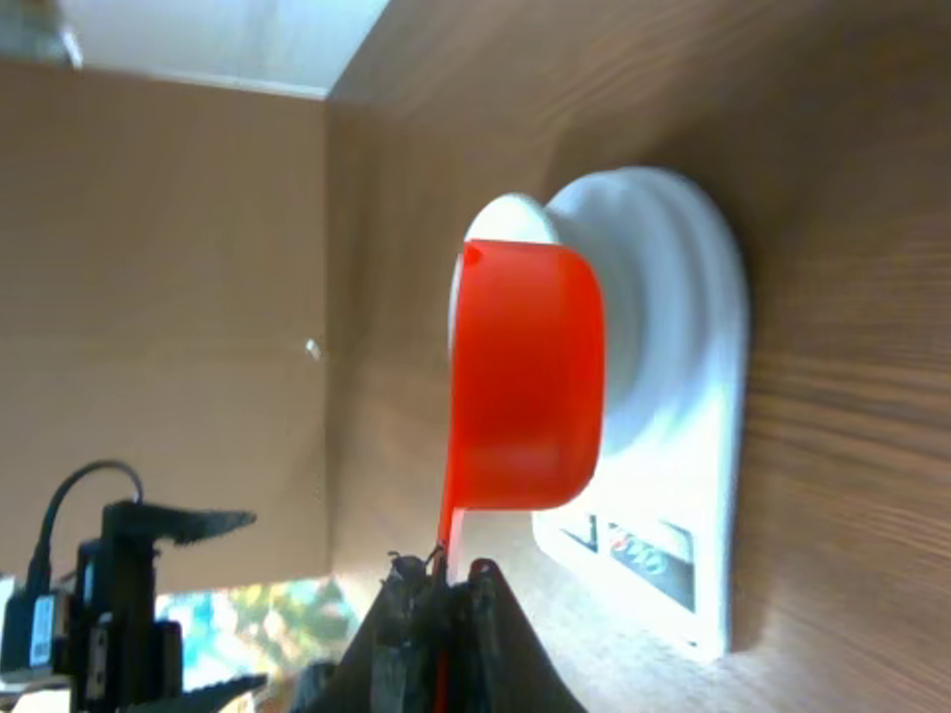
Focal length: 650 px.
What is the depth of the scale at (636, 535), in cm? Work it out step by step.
True size ≈ 22.8 cm
Edge pixels: (588, 177), (695, 659)
Size in pixels = √((695 − 588)² + (659 − 177)²) = 494 px
Distance from the camera = focal length × true size ÷ size in pixels = 650 × 22.8 ÷ 494 = 30.0 cm
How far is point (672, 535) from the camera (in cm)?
29.2
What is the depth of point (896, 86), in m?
0.219
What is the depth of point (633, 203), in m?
0.285
